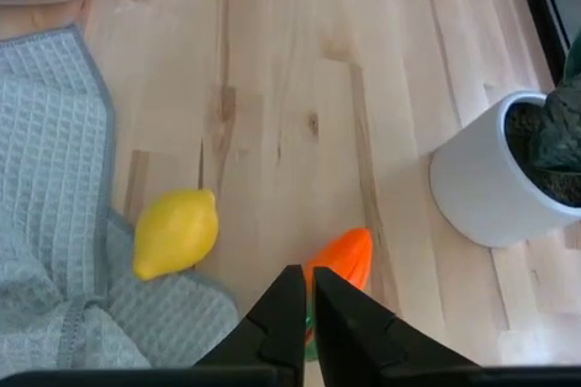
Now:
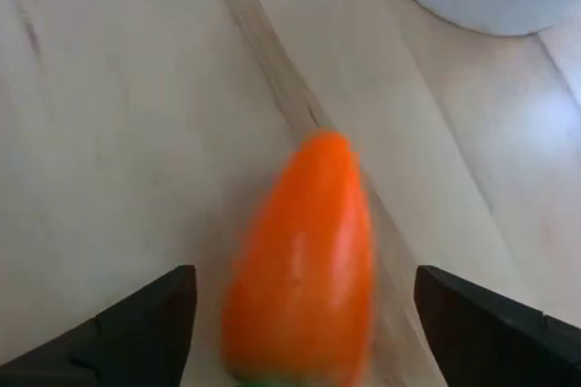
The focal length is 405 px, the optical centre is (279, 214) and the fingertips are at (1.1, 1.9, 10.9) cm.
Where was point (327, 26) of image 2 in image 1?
[399, 203]
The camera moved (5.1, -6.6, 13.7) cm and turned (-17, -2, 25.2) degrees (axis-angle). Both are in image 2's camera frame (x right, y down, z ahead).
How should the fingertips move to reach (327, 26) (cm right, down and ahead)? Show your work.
Same point in image 1: (399, 203)
Lens distortion: small
With the camera's turn undone = (399, 203) rotated by (17, 2, -25.2) degrees = (379, 22)
Disparity in x = 379 - 327 = 52 px
Pixels from centre = 379 - 279 = 100 px
Depth = (focal length * move right - pixels from centre * move ahead) / disparity = (405 * 5.1 - 100 * 13.7) / 52 = (2065.5 - 1370) / 52 = 695.5 / 52 = 13.4 cm
Right of the camera = (x - centre x) * depth / focal length = (327 - 279) * 13.4 / 405 = 1.6 cm
Down from the camera = (y - centre y) * depth / focal length = (26 - 214) * 13.4 / 405 = -6.2 cm
From the fingertips = (right, down, depth) - fingertips = (1.6, -6.2, 13.4) - (1.1, 1.9, 10.9) = (0.5, -8.1, 2.5) cm
Between the fingers? no
